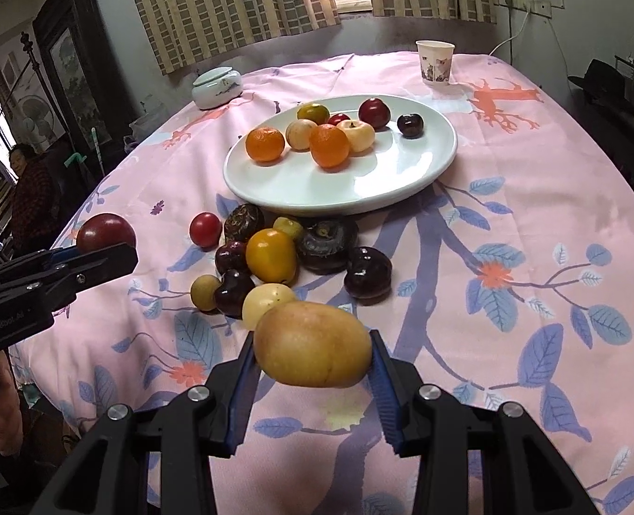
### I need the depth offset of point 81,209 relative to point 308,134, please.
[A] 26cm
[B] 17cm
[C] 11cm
C

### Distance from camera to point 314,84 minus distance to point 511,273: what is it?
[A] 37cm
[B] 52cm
A

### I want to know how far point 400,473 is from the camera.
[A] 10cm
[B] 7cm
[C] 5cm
A

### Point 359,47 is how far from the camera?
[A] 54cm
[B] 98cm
B

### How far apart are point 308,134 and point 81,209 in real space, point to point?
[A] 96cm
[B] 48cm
B

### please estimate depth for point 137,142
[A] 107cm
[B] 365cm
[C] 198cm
A

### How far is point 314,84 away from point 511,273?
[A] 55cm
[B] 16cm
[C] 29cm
A

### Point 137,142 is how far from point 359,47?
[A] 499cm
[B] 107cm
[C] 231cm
B

